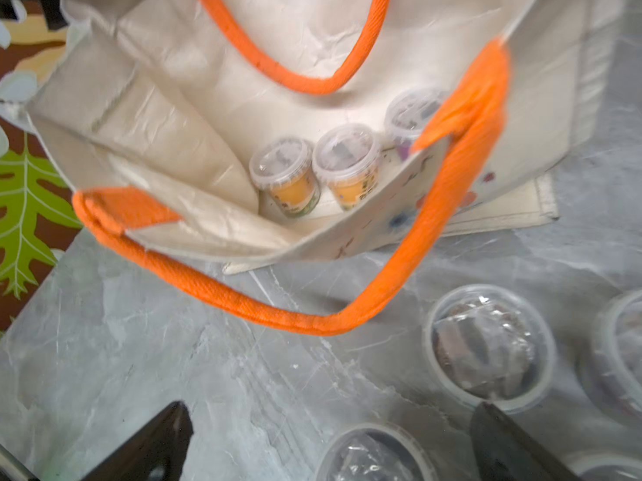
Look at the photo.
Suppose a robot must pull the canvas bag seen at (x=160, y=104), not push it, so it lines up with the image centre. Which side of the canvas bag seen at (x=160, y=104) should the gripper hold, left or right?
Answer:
right
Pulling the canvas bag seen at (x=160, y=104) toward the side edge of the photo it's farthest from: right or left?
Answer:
right
